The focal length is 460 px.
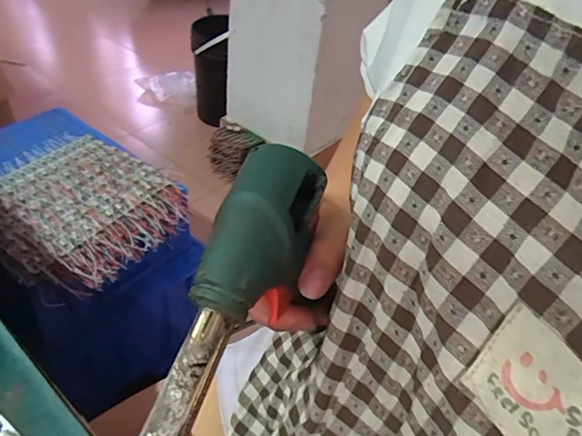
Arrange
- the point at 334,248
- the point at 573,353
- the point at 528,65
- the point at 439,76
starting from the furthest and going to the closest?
the point at 334,248 → the point at 439,76 → the point at 528,65 → the point at 573,353

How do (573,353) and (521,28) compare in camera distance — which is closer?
(573,353)

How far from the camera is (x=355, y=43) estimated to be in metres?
1.49

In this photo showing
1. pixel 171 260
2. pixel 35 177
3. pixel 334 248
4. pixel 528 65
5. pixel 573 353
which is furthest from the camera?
pixel 171 260

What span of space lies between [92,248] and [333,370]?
0.59m

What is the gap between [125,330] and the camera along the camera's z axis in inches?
34.18

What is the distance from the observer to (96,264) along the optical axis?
692 mm

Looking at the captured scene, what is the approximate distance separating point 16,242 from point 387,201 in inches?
27.00

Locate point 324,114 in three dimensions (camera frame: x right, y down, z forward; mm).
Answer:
(116, -372, 1655)

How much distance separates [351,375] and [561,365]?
10.5 cm

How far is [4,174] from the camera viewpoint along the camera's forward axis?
32.94 inches

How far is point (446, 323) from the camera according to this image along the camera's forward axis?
178mm

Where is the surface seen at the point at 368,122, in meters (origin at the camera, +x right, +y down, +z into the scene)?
(0.037, -0.046, 0.221)

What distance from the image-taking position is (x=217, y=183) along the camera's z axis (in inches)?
72.56

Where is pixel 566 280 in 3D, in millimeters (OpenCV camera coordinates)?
(85, 19, 149)

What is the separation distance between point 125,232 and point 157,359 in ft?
0.97

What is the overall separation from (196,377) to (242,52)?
1.64 metres

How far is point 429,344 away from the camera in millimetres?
188

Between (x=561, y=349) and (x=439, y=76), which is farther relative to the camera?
(x=439, y=76)

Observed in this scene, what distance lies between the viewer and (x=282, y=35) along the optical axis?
5.563 feet

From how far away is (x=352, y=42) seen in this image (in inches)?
57.76

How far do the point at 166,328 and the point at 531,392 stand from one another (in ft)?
2.79

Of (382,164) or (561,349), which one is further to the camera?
(382,164)
